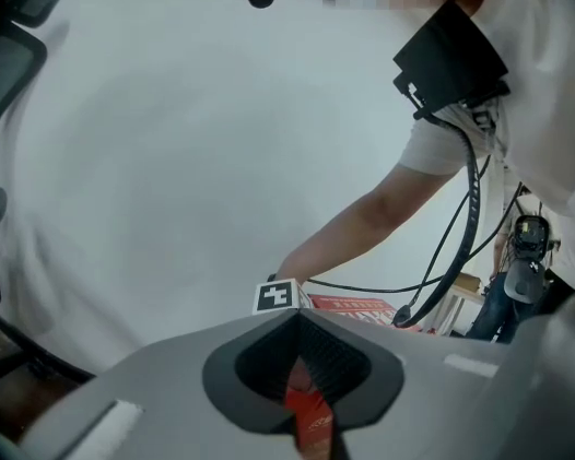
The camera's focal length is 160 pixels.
Could you estimate how far the box at <354, 309> is from the camera?
13.3 inches
Estimate the camera's range to point <384, 87>.
16.2 inches
How far are the box at <354, 309> and point <384, 87> from each other?
28.1 inches
Tell me the distance from the viewpoint to point <255, 151>.
13.0 inches
Depth estimate for point <247, 238>, please.
13.8 inches
the depth at point <156, 187>?
10.8 inches
Could you estimate how far point <246, 169> is from the camera?
13.0 inches
